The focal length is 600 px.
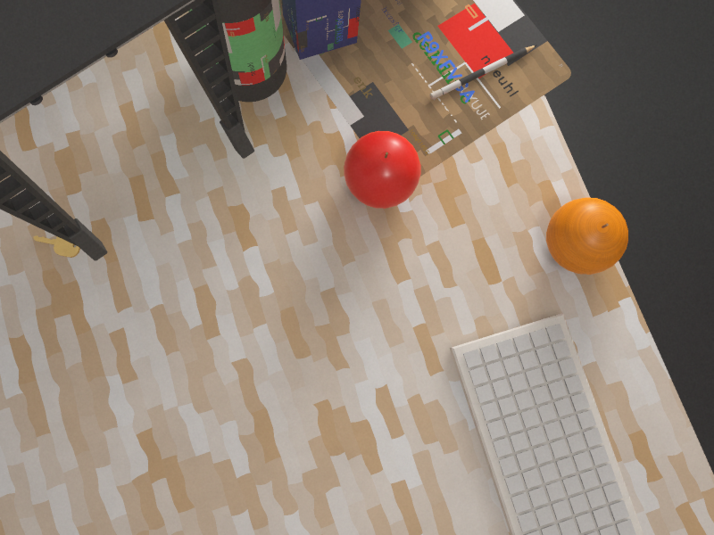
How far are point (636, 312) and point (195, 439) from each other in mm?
499

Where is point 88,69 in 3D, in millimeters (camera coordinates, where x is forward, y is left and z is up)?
(687, 308, 227)

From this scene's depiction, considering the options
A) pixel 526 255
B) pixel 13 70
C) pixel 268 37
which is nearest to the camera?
pixel 13 70

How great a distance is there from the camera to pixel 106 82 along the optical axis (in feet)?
2.248

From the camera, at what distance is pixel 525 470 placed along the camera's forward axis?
2.023 feet

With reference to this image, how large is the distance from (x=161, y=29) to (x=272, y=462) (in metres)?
0.508

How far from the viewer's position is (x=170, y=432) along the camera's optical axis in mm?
617

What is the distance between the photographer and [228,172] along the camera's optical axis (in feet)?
2.208

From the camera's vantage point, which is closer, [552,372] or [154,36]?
[552,372]

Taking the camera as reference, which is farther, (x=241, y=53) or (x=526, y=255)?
(x=526, y=255)

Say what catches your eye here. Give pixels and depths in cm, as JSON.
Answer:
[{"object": "key", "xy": [61, 246], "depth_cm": 64.3}, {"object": "pen", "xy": [480, 72], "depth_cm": 70.5}]

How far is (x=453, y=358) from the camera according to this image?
2.101 ft

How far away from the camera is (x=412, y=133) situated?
694 millimetres

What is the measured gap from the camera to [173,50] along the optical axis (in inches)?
27.45

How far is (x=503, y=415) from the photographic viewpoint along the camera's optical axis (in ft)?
2.043

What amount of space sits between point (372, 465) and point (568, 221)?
0.325 metres

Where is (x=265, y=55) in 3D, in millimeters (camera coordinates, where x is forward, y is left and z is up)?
(611, 94, 217)
